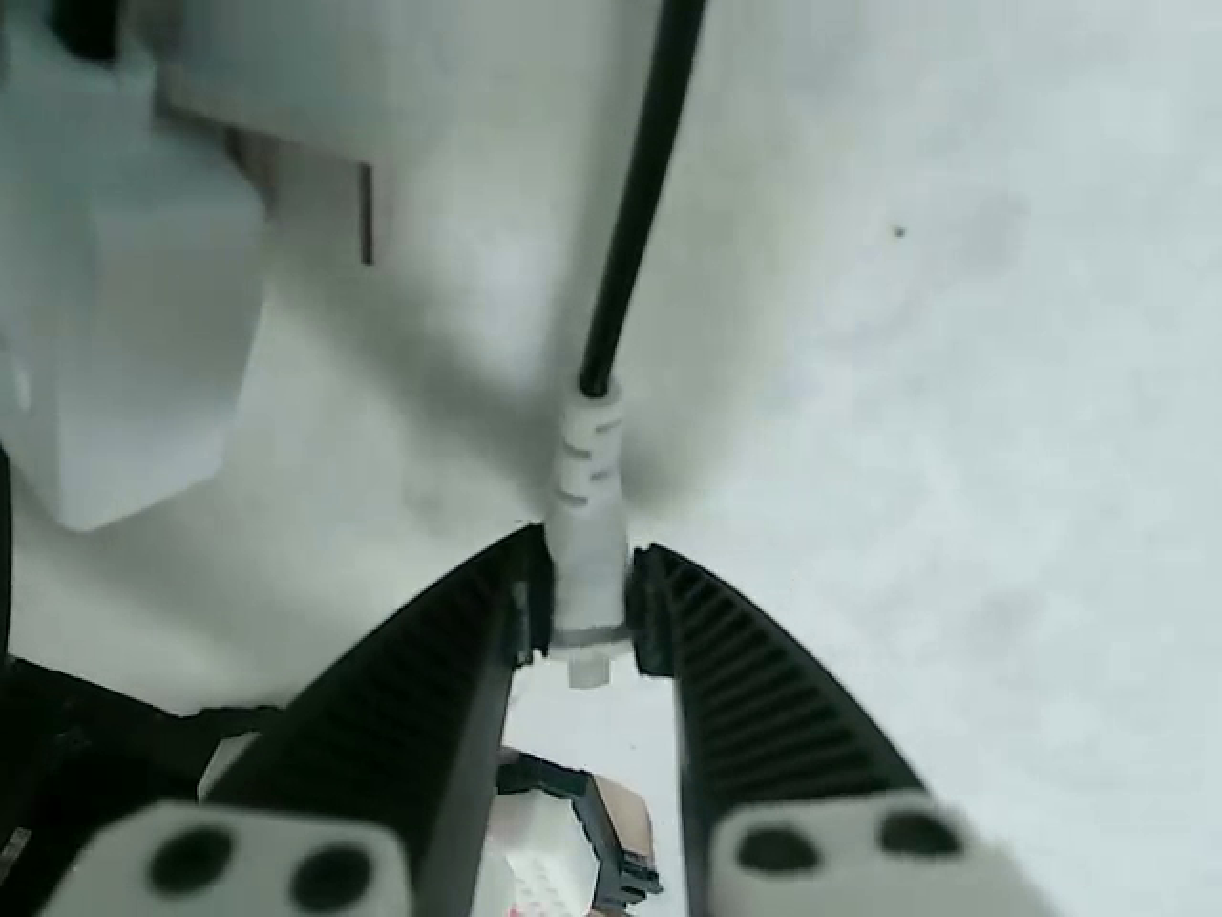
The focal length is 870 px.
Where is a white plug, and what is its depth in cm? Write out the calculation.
Position in the image: (587, 516)
Edge pixels: (547, 536), (627, 534)
Apparent span = √((627 - 547)² + (536 - 534)²) = 80 px
Physical span ≈ 1.1 cm
Distance = focal length · physical span / apparent span = 870 · 1.1 / 80 = 12.0 cm
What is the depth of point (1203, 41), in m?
0.070
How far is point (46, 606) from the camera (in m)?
0.195
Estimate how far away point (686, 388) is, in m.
0.109
